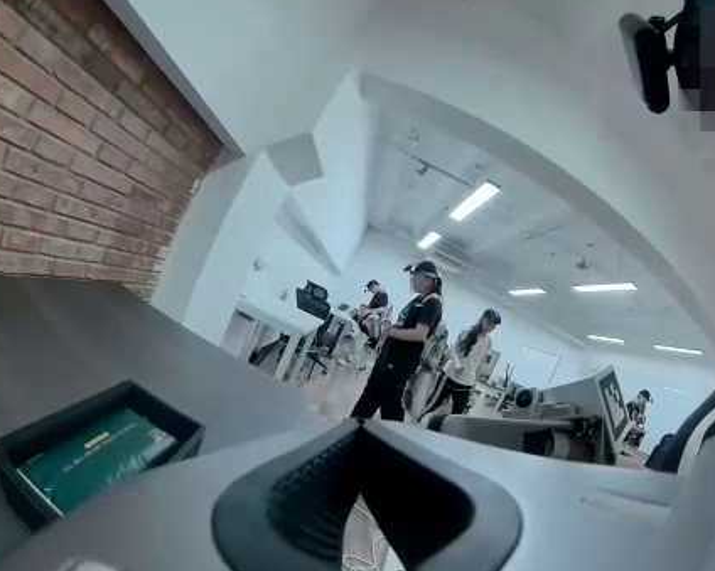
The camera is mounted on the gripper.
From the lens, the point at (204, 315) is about 1.056 m away.
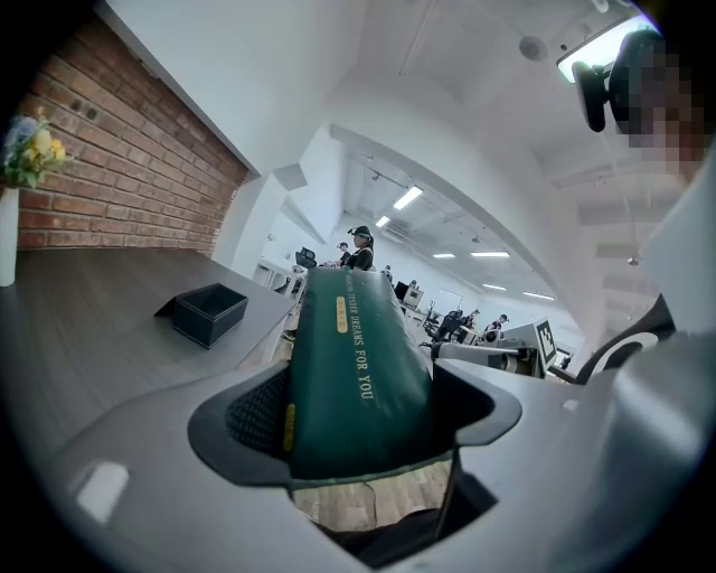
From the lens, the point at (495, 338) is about 0.203 m away.
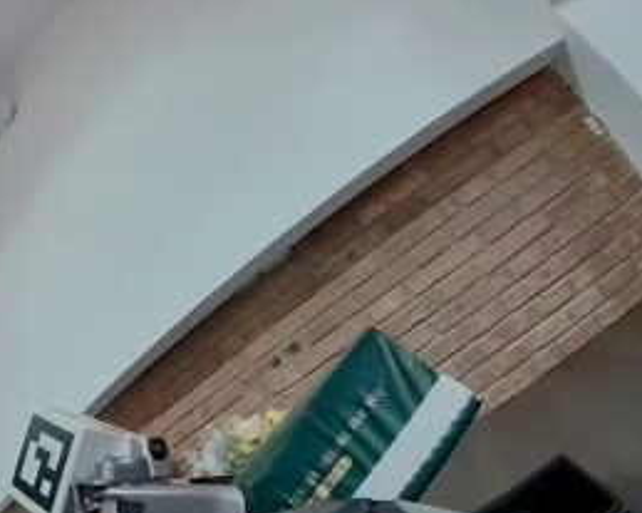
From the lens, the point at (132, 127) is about 1.135 m away.
